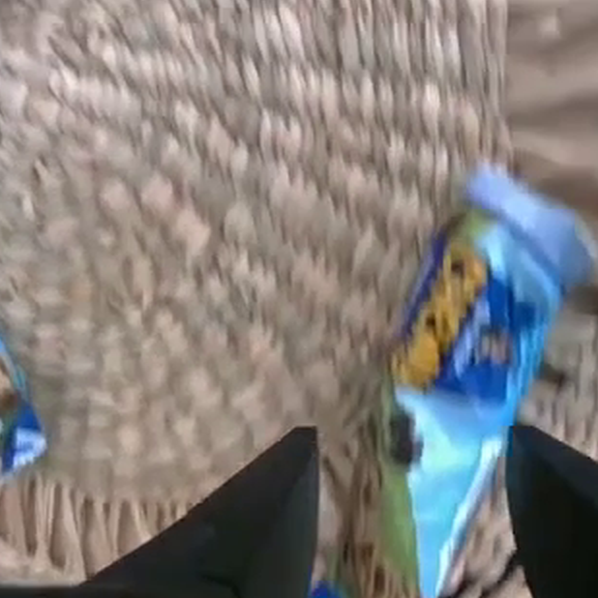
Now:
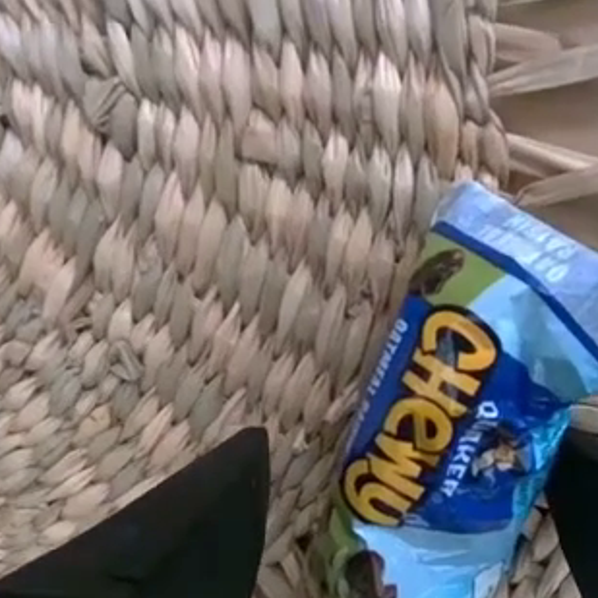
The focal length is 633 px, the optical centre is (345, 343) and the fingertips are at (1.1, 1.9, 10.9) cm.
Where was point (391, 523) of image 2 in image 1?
[420, 393]
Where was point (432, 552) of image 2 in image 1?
[449, 416]
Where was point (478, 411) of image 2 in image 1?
[476, 312]
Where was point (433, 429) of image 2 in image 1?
[446, 325]
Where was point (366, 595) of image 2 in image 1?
[402, 443]
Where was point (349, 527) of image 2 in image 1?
[393, 397]
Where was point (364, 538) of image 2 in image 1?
[402, 405]
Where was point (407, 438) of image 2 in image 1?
[430, 332]
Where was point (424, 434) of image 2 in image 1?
[441, 329]
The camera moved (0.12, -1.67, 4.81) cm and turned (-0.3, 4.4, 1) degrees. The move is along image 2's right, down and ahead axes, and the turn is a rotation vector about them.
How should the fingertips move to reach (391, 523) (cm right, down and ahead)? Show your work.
In image 1: (420, 393)
Lens distortion: small
Without the rotation = (420, 393) rotated by (0.3, -4.4, -1) degrees = (372, 388)
Disparity in y = 388 − 523 = -135 px
Pixels from centre = 388 − 343 = 45 px
Depth = (focal length × move down − pixels from centre × move ahead) ÷ disparity = (633 × (-1.67) − 45 × 4.81) ÷ (-135) = (-1057.11 − 216.45) ÷ (-135) = -1273.56 ÷ (-135) = 9.4 cm
Right of the camera = (x − centre x) × depth ÷ focal length = (391 − 345) × 9.4 ÷ 633 = 0.7 cm
Down from the camera = (y − centre y) × depth ÷ focal length = (523 − 343) × 9.4 ÷ 633 = 2.7 cm
Offset = (right, down, depth) − fingertips = (0.7, 2.7, 9.4) − (1.1, 1.9, 10.9) = (-0.4, 0.8, -1.5) cm
Between the fingers? yes
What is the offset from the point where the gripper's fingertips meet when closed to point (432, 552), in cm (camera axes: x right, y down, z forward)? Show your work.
In image 1: (449, 416)
Lens distortion: small
Without the rotation = (449, 416) rotated by (0.3, -4.4, -1) degrees = (401, 411)
Disparity in y = 411 − 552 = -141 px
Pixels from centre = 411 − 343 = 68 px
Depth = (focal length × move down − pixels from centre × move ahead) ÷ disparity = (633 × (-1.67) − 68 × 4.81) ÷ (-141) = (-1057.11 − 327.08) ÷ (-141) = -1384.19 ÷ (-141) = 9.8 cm
Right of the camera = (x − centre x) × depth ÷ focal length = (432 − 345) × 9.8 ÷ 633 = 1.3 cm
Down from the camera = (y − centre y) × depth ÷ focal length = (552 − 343) × 9.8 ÷ 633 = 3.2 cm
Offset = (right, down, depth) − fingertips = (1.3, 3.2, 9.8) − (1.1, 1.9, 10.9) = (0.2, 1.3, -1.1) cm
Between the fingers? yes
